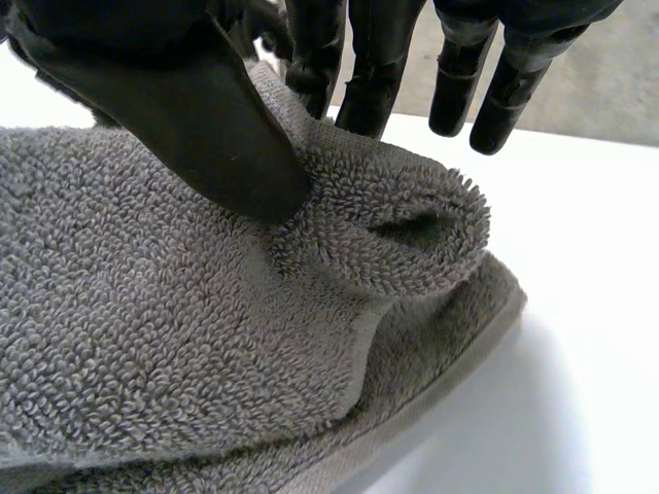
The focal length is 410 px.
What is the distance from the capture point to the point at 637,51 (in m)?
0.516

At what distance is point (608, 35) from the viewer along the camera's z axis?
0.530 meters

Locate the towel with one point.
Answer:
[207, 329]

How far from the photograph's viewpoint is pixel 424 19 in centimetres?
67.8

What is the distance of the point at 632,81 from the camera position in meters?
0.529

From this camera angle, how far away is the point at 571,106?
0.583m

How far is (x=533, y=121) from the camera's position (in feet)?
2.040

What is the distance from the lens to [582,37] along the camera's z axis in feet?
1.800

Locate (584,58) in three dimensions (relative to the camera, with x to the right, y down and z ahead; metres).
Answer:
(0.357, -0.256, 0.554)

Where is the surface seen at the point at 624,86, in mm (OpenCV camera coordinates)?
(399, -209, 536)

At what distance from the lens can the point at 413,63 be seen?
715 millimetres
